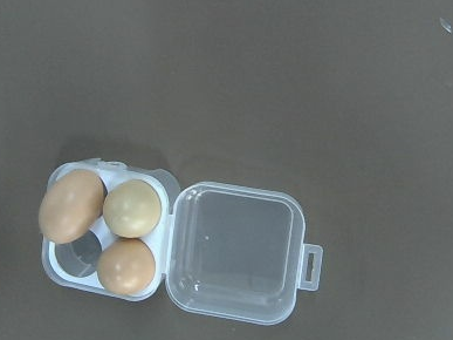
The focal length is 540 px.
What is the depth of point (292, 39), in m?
0.422
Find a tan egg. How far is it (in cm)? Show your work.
Position in the image: (71, 202)
Edges: (43, 234), (98, 178)
Size in pixels = sqrt((98 - 43)^2 + (234 - 178)^2) = 78 px
Real size ≈ 5.7 cm
Distance from the camera = focal length * real size / size in pixels = 540 * 5.7 / 78 = 39.5 cm
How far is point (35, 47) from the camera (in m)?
0.465
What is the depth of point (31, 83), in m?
0.469
